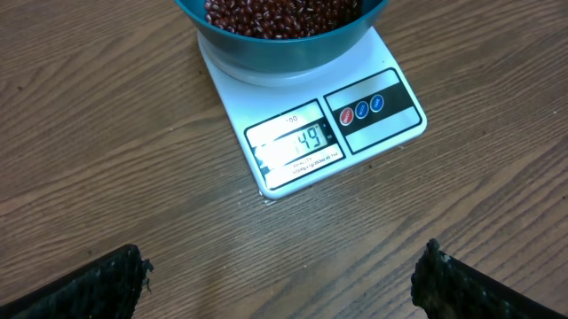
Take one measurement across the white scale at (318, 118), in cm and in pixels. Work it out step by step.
True span: about 15.0 cm
Opposite edges: (230, 119), (388, 52)
Apparent span = sqrt((388 - 230)^2 + (119 - 52)^2) = 172 px
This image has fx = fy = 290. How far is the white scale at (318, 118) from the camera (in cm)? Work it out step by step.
Depth = focal length * true span / apparent span = 290 * 15.0 / 172 = 25.3 cm
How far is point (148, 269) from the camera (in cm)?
22.7
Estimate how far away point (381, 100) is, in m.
0.243
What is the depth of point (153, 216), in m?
0.239
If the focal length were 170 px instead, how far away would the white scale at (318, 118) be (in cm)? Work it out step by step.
Depth = focal length * true span / apparent span = 170 * 15.0 / 172 = 14.8 cm
